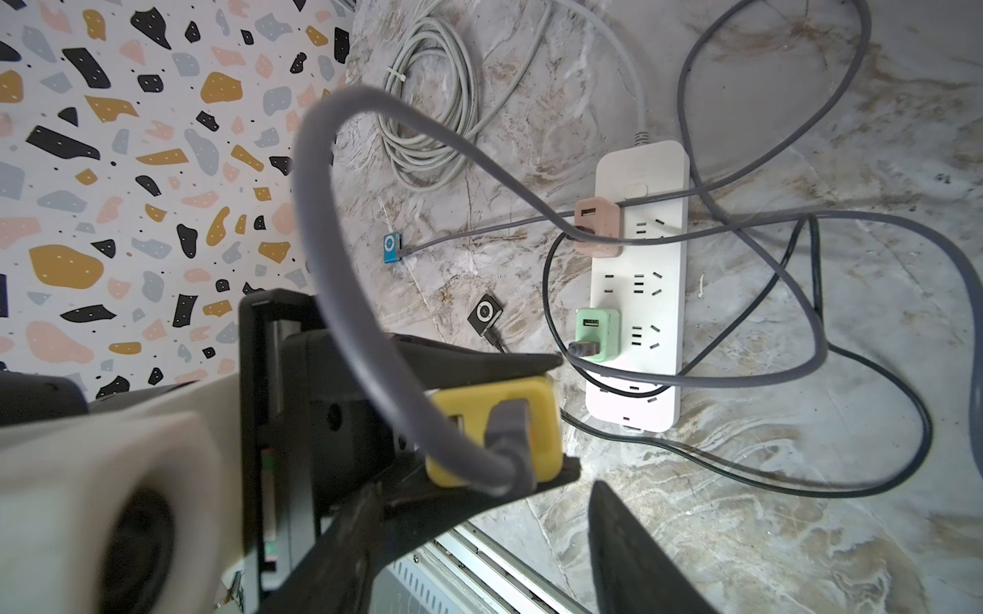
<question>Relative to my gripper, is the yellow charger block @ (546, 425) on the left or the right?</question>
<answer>right</answer>
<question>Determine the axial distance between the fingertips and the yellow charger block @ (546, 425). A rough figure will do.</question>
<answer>0.01 metres</answer>
